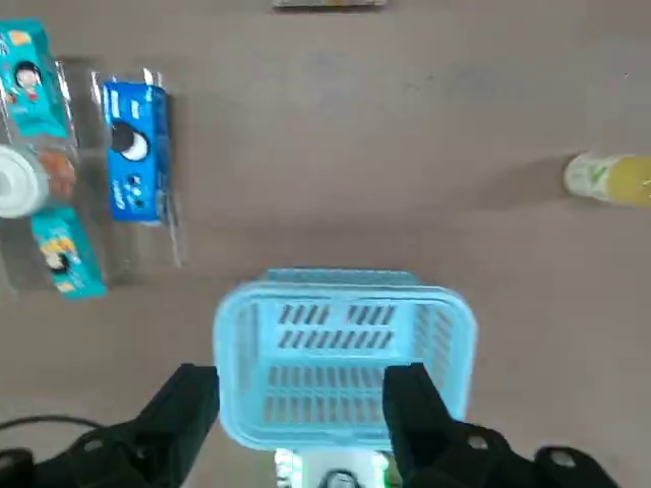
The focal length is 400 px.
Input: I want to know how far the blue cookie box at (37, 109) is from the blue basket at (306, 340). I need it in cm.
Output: roughly 49.2 centimetres
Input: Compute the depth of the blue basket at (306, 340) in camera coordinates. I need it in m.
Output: Approximately 0.678 metres.
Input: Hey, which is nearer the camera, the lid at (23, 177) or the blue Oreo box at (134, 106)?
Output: The lid, I think.
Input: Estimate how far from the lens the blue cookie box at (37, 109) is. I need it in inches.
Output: It's roughly 17.6 inches from the lens.
